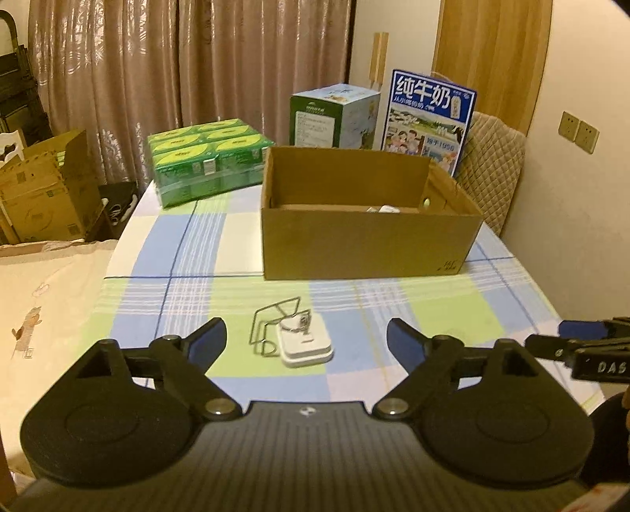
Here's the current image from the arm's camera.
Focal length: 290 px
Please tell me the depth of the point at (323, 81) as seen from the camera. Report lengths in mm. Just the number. 1438
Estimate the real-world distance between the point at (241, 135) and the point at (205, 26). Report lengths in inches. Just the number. 39.0
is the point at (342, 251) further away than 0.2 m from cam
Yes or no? Yes
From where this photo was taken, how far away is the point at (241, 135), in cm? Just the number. 64.6
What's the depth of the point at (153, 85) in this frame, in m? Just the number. 1.220
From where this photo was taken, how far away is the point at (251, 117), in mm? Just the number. 1450
